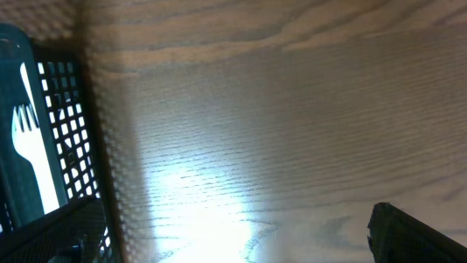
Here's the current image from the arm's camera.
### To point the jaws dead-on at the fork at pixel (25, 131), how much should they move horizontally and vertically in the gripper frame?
left: 20.1 cm, down: 5.2 cm

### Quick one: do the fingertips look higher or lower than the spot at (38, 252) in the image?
higher

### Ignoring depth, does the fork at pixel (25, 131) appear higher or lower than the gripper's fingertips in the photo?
higher

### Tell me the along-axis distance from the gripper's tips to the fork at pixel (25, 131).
16.6 cm

